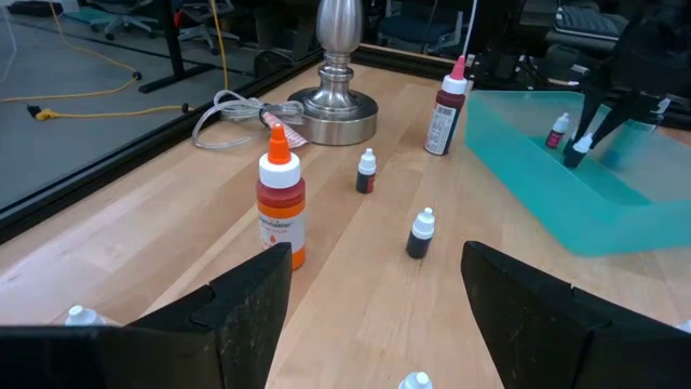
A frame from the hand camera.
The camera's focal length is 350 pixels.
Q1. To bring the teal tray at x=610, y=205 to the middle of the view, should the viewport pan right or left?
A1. Right

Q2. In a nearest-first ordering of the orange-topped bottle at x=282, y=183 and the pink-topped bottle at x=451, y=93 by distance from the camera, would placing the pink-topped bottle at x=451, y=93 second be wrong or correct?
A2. Correct

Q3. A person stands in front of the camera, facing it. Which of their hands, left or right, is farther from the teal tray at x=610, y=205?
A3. Right

